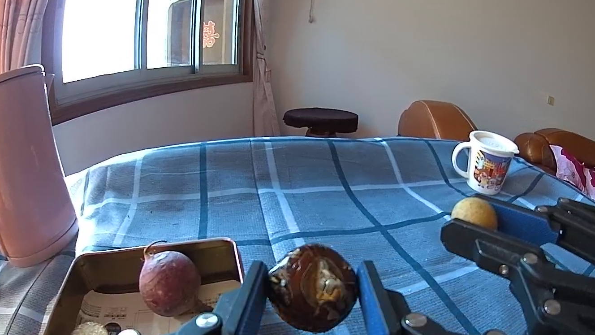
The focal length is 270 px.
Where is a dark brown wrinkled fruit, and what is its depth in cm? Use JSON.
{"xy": [315, 287], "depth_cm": 10.4}
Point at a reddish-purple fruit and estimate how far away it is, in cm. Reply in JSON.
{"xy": [170, 283], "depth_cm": 16.6}
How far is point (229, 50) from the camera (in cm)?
199.3
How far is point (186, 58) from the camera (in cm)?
151.4
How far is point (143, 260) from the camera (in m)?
0.194
